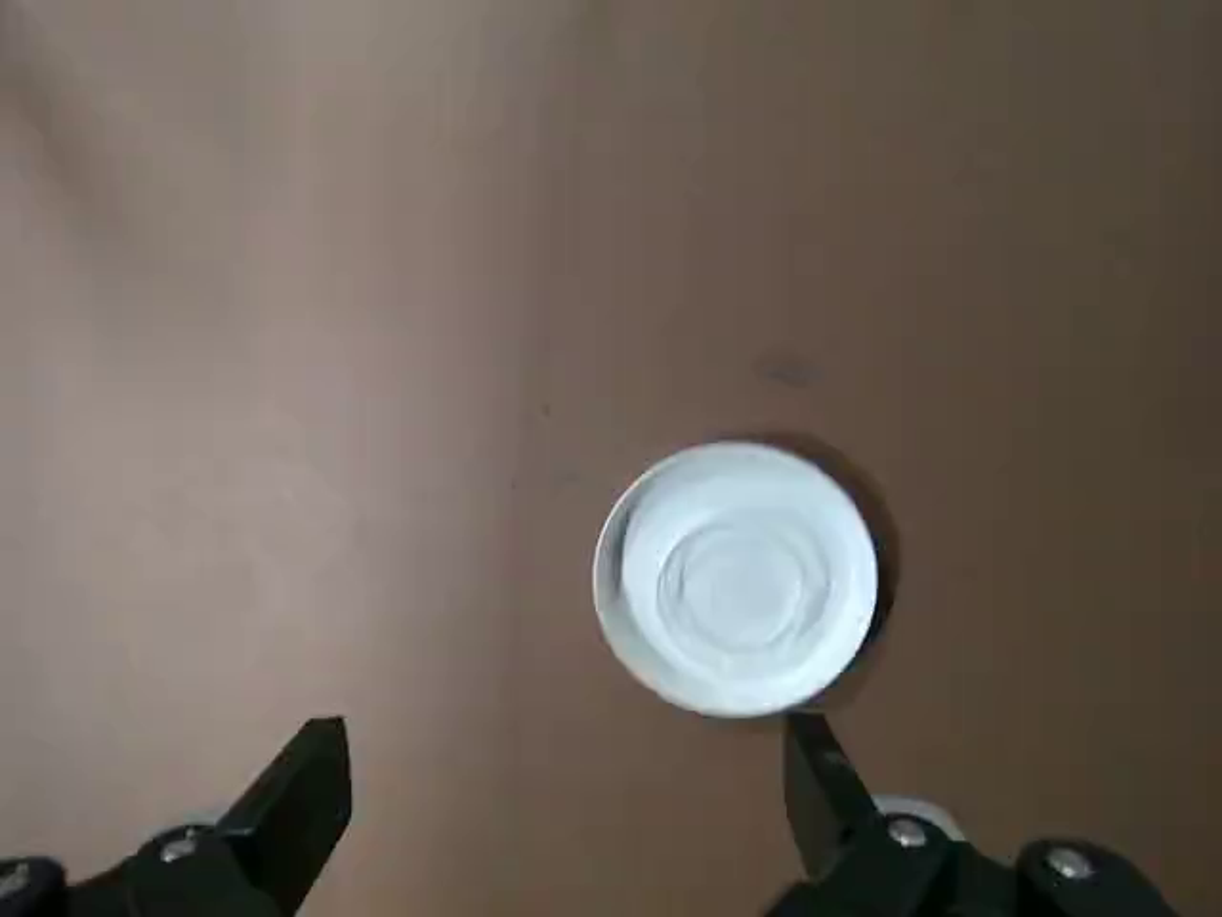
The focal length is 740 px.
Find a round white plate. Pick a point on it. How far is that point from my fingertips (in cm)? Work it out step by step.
Where the fingertips would meet: at (572, 721), depth ≈ 15.6 cm
Round white plate: at (736, 564), depth ≈ 50.0 cm
Forward = object depth - fingertip depth = 50.0 - 15.6 = 34.4 cm
Right of the fingertips ≈ 9.1 cm
Down from the fingertips ≈ 1.5 cm
Total distance = √(forward² + right² + down²) = √(34.4² + 9.1² + 1.5²) = 35.6 cm
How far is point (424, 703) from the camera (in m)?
0.552
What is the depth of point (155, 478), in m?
0.553
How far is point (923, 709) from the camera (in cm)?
50.1
